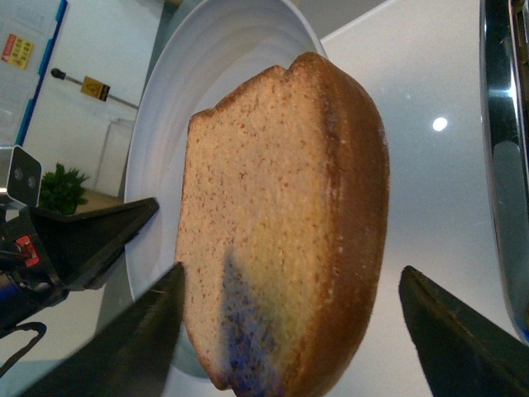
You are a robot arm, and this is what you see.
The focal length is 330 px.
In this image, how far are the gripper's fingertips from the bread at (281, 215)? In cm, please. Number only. 2.1
